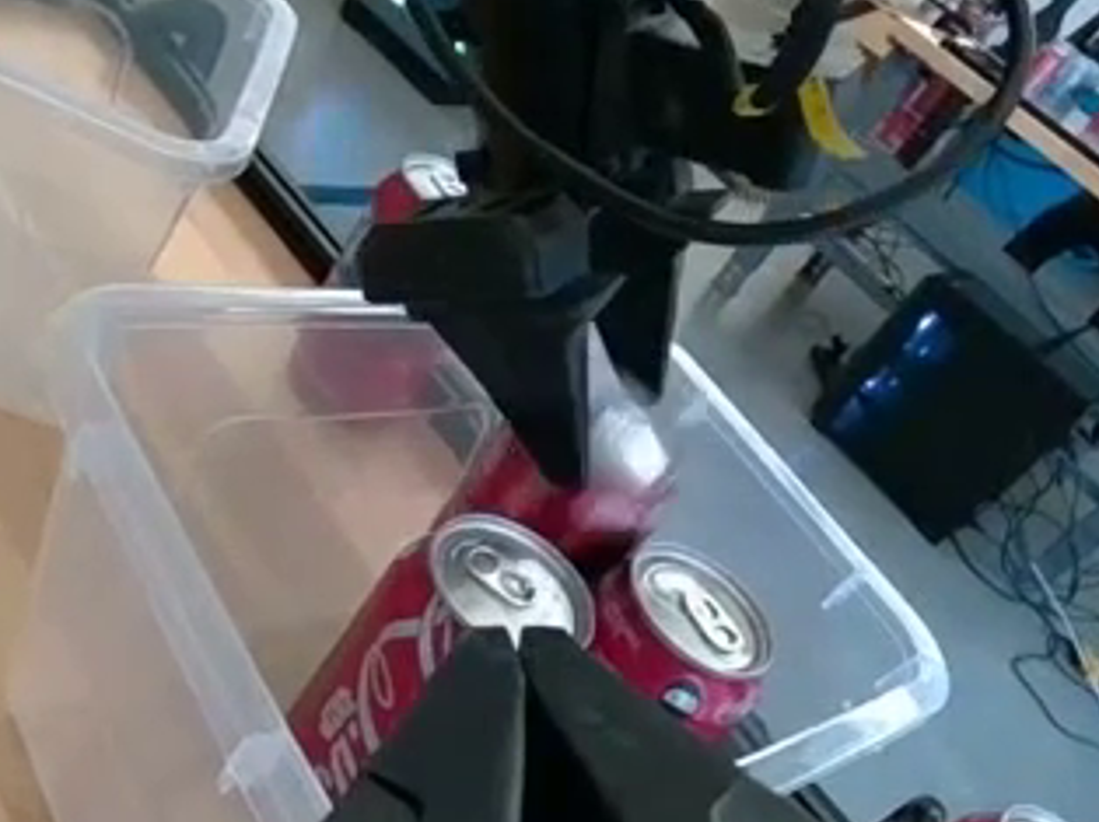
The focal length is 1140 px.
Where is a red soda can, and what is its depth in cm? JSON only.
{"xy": [680, 613], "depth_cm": 36.7}
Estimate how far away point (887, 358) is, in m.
2.696
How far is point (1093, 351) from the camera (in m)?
2.533
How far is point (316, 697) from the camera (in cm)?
37.0
